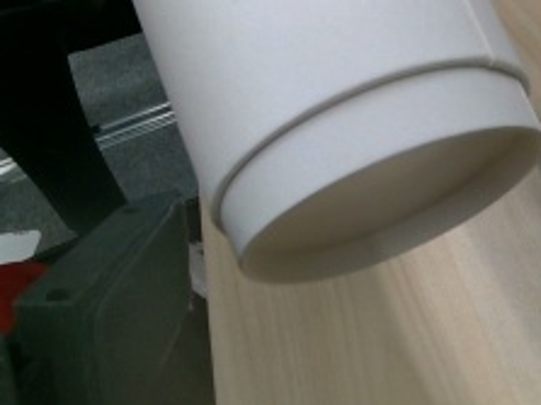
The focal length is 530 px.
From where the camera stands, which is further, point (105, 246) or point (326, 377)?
point (326, 377)

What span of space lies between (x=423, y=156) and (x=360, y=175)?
0.011 meters

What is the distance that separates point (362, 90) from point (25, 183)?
4.938 ft

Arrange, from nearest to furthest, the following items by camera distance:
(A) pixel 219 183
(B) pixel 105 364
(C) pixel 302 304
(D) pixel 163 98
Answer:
(B) pixel 105 364, (A) pixel 219 183, (C) pixel 302 304, (D) pixel 163 98

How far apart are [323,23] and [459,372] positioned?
154mm

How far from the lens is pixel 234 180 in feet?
0.300

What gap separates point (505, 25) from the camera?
28.6 centimetres

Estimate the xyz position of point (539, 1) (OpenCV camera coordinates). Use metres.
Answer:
(0.159, -0.119, 0.288)

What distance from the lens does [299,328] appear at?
0.222 m

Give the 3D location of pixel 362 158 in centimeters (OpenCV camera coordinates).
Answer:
(1.4, -0.7, 7.8)

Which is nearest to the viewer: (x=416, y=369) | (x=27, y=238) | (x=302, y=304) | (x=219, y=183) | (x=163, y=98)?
(x=219, y=183)

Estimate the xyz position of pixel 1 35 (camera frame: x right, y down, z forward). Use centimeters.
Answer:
(-17.1, -10.9, 36.3)

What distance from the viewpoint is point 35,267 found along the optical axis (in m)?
0.388

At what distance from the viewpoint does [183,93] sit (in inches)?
3.90

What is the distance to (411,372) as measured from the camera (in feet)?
0.639

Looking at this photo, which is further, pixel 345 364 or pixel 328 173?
pixel 345 364

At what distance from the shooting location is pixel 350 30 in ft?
0.261

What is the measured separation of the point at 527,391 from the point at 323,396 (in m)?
0.074

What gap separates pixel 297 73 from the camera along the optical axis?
0.082 m

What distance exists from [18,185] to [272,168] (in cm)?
150.9

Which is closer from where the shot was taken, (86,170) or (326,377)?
(326,377)

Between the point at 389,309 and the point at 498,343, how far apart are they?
44mm

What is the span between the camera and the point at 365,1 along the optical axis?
0.262 feet
